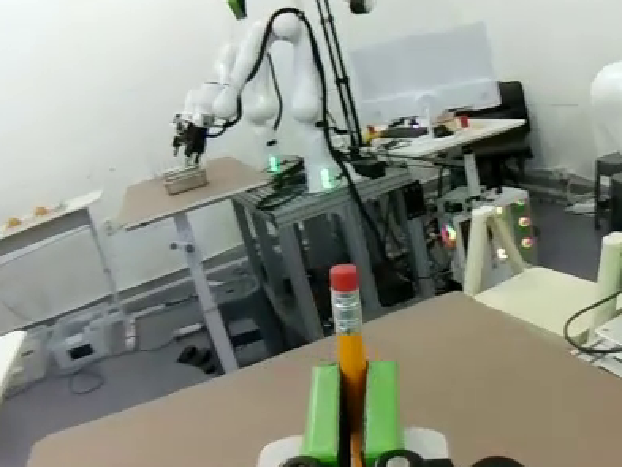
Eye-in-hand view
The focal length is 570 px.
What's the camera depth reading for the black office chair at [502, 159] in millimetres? 3465 millimetres.
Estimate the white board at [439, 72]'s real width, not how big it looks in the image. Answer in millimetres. 320 millimetres.
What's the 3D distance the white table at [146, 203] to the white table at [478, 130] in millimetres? 1461 millimetres.
